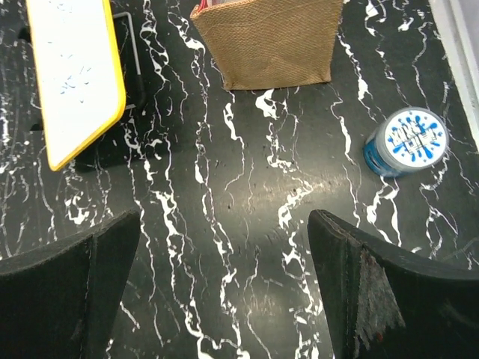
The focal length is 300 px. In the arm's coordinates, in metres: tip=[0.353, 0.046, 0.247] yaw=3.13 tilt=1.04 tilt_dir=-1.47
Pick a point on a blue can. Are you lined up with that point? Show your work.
Blue can: at (412, 141)
Spot straight below the gripper: (262, 222)
Gap right in the image: about 0.158 m
Gap up in the image: about 0.079 m
Image right, in the arm's axes = (cos(yaw), sin(yaw)) = (cos(3.13), sin(3.13)) = (-1.000, 0.012)
Image up, in the arm's axes = (-sin(yaw), cos(yaw)) = (-0.012, -1.000)
Move = gap right * image right + gap up * image up = 0.158 * (-1.000, 0.012) + 0.079 * (-0.012, -1.000) = (-0.159, -0.077) m
Target = tip + move = (0.353, 0.046) + (-0.159, -0.077) = (0.194, -0.031) m
Distance to move = sqrt((-0.159)^2 + (-0.077)^2) = 0.177 m
Lined up (within 0.02 m)? 0.177 >= 0.02, so no
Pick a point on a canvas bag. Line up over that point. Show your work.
Canvas bag: at (266, 44)
Spot straight below the gripper: (262, 222)
Gap right in the image: about 0.015 m
Gap up in the image: about 0.182 m
Image right, in the arm's axes = (cos(yaw), sin(yaw)) = (cos(3.13), sin(3.13)) = (-1.000, 0.012)
Image up, in the arm's axes = (-sin(yaw), cos(yaw)) = (-0.012, -1.000)
Move = gap right * image right + gap up * image up = 0.015 * (-1.000, 0.012) + 0.182 * (-0.012, -1.000) = (-0.017, -0.182) m
Target = tip + move = (0.353, 0.046) + (-0.017, -0.182) = (0.336, -0.136) m
Distance to move = sqrt((-0.017)^2 + (-0.182)^2) = 0.183 m
Already lined up (within 0.02 m)? 0.183 >= 0.02, so no
